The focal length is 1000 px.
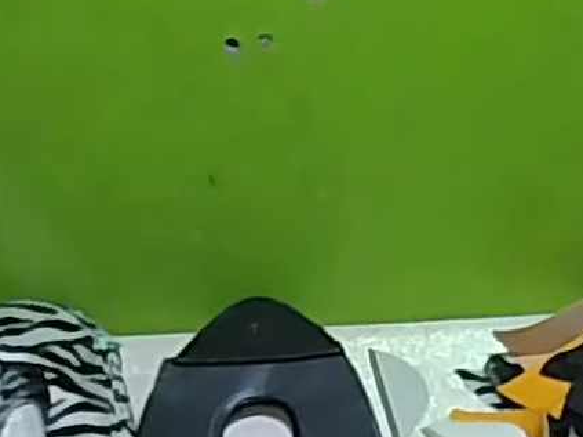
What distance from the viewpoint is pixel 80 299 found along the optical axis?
0.893 metres

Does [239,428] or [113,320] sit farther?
[113,320]

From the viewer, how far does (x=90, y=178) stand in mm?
820

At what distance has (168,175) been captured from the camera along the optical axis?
2.682 feet

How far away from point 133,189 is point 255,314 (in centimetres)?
14.3

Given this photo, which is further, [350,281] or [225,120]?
[350,281]

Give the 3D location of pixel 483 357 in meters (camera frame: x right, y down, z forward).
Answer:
(0.168, 0.122, 0.863)

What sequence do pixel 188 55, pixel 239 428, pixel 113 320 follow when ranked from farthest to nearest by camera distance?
1. pixel 113 320
2. pixel 239 428
3. pixel 188 55

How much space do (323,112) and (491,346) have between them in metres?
0.267

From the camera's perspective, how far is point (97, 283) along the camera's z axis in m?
0.891

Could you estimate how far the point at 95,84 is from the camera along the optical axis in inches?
29.88

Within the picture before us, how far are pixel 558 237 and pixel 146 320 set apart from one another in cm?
37.6

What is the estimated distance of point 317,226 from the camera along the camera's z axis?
2.776ft

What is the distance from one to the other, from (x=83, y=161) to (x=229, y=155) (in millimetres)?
114

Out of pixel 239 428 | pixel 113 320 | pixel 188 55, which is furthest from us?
pixel 113 320

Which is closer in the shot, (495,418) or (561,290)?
(495,418)

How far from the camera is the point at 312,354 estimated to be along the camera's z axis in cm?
82.0

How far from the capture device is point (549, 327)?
2.769 feet

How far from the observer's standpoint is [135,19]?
71.4cm

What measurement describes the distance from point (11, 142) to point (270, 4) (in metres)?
0.236

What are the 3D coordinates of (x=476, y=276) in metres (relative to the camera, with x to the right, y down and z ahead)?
(0.169, 0.052, 0.903)

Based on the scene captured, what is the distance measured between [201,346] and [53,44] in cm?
26.3

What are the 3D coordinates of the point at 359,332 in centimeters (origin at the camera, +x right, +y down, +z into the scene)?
(6.1, 10.3, 89.7)
